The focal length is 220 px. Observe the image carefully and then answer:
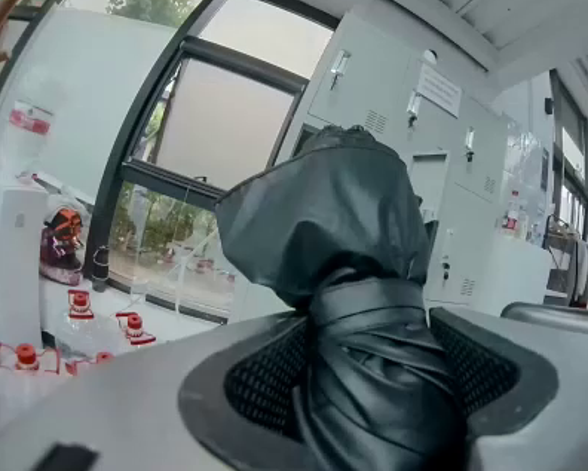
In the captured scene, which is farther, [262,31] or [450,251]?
[262,31]

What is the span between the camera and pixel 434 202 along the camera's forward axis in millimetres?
437

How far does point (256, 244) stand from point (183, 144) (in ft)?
5.04

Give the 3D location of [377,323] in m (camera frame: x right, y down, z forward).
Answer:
(0.029, 0.033, 0.076)

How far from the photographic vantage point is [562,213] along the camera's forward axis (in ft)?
5.32

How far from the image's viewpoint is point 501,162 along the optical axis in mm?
672

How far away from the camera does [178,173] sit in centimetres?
136.8

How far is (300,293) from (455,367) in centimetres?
6.5

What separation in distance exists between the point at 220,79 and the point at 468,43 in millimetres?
1798

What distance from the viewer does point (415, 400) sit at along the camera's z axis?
61 millimetres

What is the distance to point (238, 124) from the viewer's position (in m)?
1.33

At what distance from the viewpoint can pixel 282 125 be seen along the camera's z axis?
4.386 ft

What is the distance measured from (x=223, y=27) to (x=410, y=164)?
1.64 metres

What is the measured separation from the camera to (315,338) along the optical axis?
3.50 inches

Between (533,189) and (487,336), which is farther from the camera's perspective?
(533,189)

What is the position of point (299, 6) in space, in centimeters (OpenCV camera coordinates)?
(-9.8, -164.7, 118.7)

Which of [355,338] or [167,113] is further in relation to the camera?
[167,113]

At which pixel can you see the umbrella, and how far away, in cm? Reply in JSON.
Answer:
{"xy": [343, 315], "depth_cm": 8.0}
